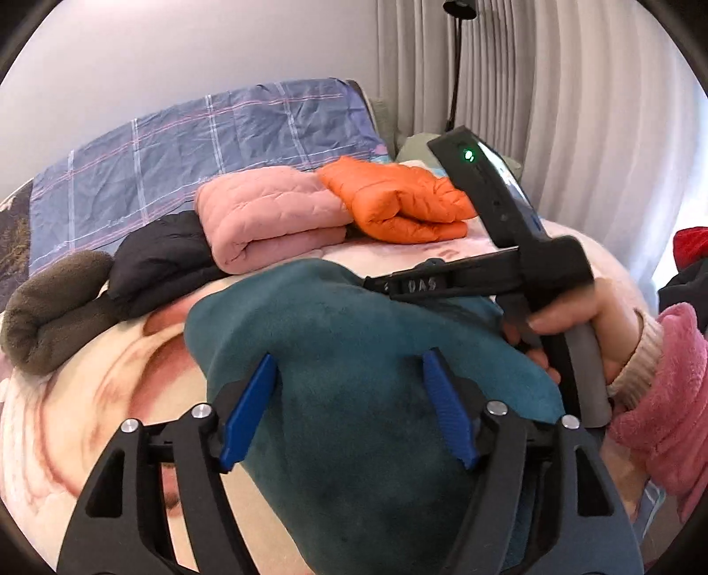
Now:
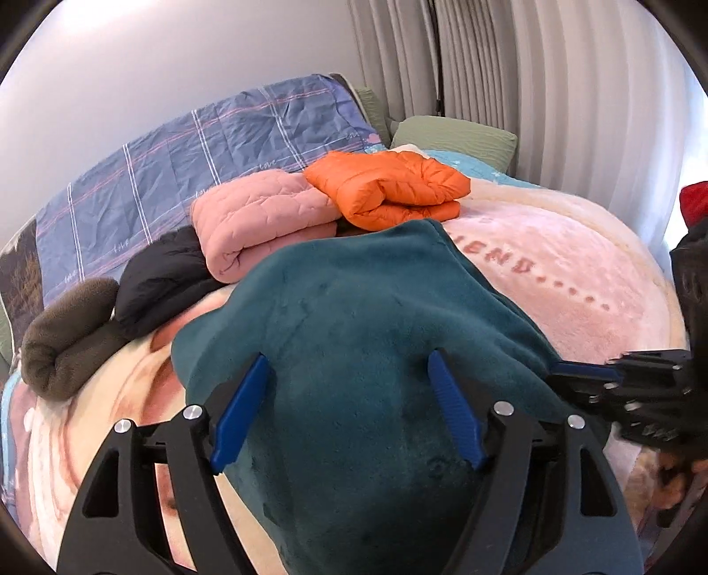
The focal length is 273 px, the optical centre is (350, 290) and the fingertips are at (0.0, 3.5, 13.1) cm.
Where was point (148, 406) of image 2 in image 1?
[137, 393]
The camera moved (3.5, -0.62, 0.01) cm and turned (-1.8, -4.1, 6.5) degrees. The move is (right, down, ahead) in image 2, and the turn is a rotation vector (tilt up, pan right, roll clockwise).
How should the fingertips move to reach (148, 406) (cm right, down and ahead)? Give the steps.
Same point in image 1: (137, 393)
Lens distortion: too large to triangulate
Estimated depth ≈ 22.7 cm
Right of the camera ≈ -23.2 cm
Down from the camera ≈ 13.2 cm
From the fingertips = (right, down, depth) - fingertips = (-23.2, 13.2, 22.7) - (0.0, 3.5, 13.1) = (-23.2, 9.7, 9.6) cm
Between the fingers? no
